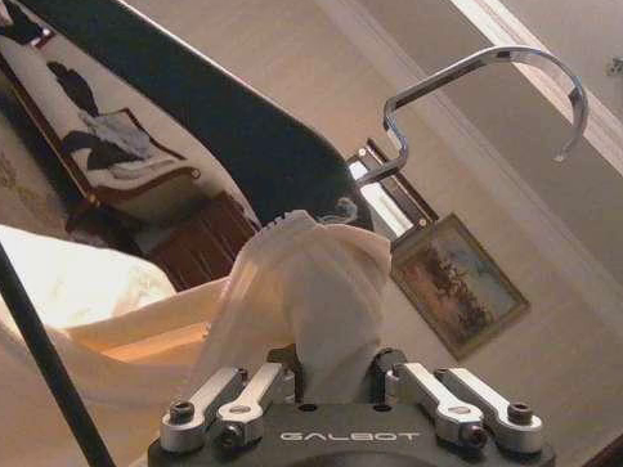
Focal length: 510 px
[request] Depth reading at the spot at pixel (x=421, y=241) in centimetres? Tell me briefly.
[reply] Around 354 centimetres.
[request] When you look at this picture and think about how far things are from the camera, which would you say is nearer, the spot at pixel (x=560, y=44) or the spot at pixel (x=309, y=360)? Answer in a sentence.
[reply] That's the spot at pixel (x=309, y=360).
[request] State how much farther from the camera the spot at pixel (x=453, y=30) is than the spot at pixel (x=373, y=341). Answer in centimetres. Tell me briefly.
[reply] Around 280 centimetres, I think.
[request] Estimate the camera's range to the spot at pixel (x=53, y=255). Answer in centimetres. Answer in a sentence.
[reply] It's roughly 111 centimetres from the lens.
